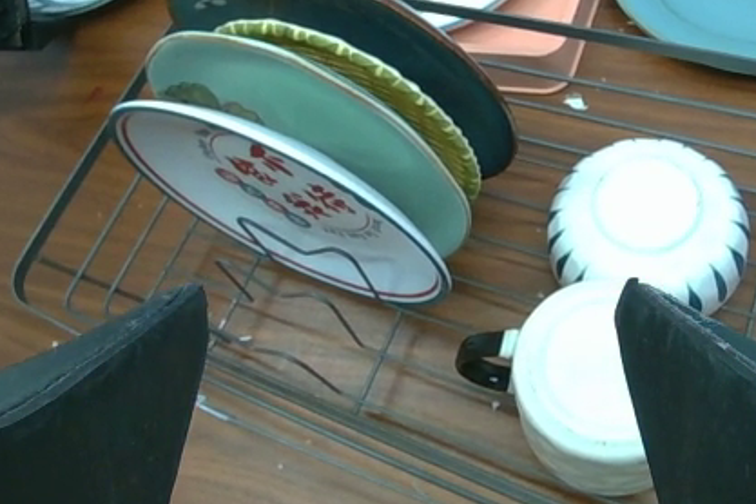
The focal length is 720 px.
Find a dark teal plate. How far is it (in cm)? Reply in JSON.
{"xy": [348, 13], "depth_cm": 34.6}
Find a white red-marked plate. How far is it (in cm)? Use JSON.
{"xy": [276, 200], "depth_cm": 41.9}
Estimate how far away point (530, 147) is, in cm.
49.0
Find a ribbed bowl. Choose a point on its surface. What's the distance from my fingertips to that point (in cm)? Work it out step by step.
Where the fingertips would meet: at (410, 300), depth ≈ 14.9 cm
Ribbed bowl: at (648, 222), depth ≈ 36.8 cm
Forward = object depth − fingertip depth = 36.8 − 14.9 = 21.9 cm
Right of the fingertips ≈ 12.1 cm
Down from the fingertips ≈ -1.4 cm
Straight-line distance = √(forward² + right² + down²) = √(21.9² + 12.1² + (-1.4)²) = 25.1 cm
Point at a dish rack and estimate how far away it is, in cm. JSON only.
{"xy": [95, 194], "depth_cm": 56.3}
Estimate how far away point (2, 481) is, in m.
0.077
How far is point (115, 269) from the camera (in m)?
0.527
